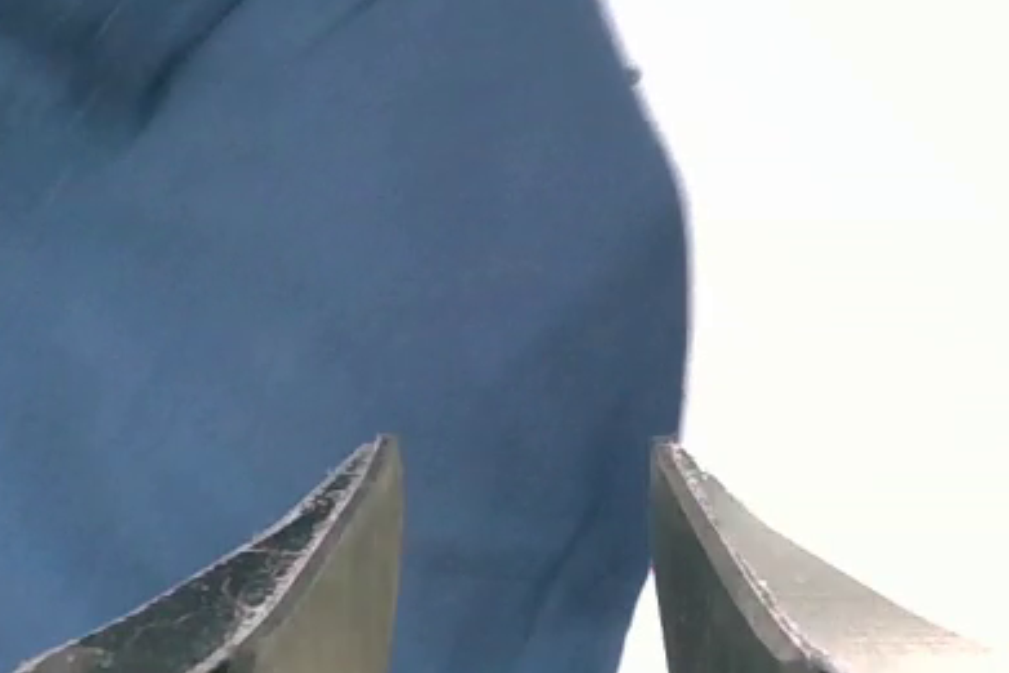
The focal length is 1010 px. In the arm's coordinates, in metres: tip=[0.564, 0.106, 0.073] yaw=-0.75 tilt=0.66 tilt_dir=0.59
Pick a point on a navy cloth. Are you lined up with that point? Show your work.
Navy cloth: at (184, 135)
Where the gripper would land if lowered straight down: (480, 373)
Gap right in the image ~ -0.053 m
Gap up in the image ~ 0.048 m
Image right, in the arm's axes = (cos(yaw), sin(yaw)) = (cos(-0.75), sin(-0.75)) = (0.732, -0.682)
Image up, in the arm's axes = (-sin(yaw), cos(yaw)) = (0.682, 0.732)
Move = gap right * image right + gap up * image up = -0.053 * (0.732, -0.682) + 0.048 * (0.682, 0.732) = (-0.006, 0.071) m
New position = tip + move = (0.564, 0.106) + (-0.006, 0.071) = (0.558, 0.177) m
Distance to move = sqrt((-0.006)**2 + 0.071**2) = 0.071 m
Lined up (within 0.02 m)? 0.071 >= 0.02, so no
